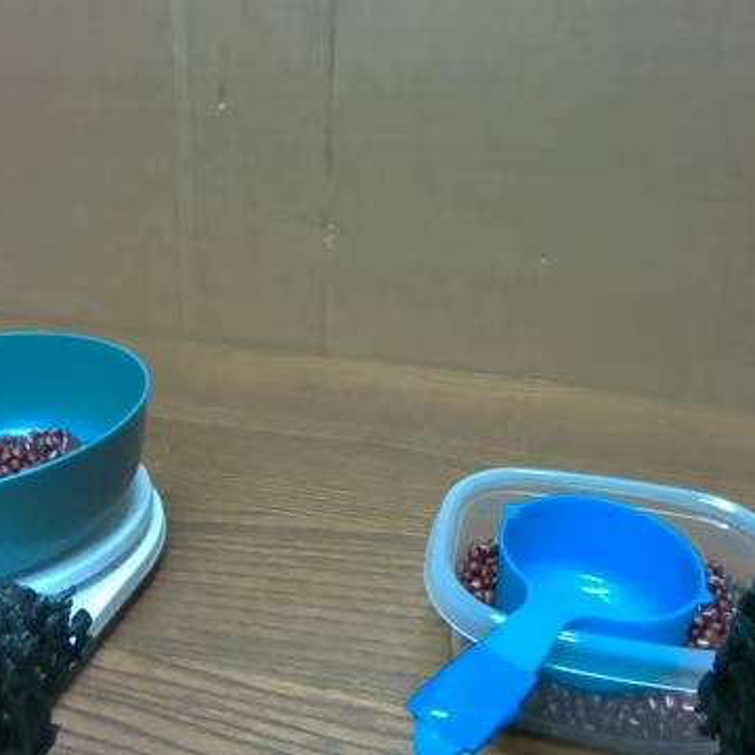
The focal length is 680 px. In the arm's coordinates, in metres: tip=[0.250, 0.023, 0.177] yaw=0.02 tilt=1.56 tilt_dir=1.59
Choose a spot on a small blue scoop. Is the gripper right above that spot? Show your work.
Small blue scoop: pixel (600, 567)
Going straight down, the gripper lands: below the picture
Offset right in the picture ≈ 0.106 m
Offset up in the picture ≈ 0.187 m
Picture right, in the arm's axes = (cos(yaw), sin(yaw)) = (cos(0.02), sin(0.02)) = (1.000, 0.020)
Picture up, in the arm's axes = (-sin(yaw), cos(yaw)) = (-0.020, 1.000)
Move = offset right × picture right + offset up × picture up = 0.106 × (1.000, 0.020) + 0.187 × (-0.020, 1.000) = (0.102, 0.189) m
Goal = tip + move = (0.250, 0.023) + (0.102, 0.189) = (0.352, 0.212) m
Distance to move = √(0.102² + 0.189²) = 0.215 m
Lined up (within 0.02 m)? 0.215 ≥ 0.02, so no
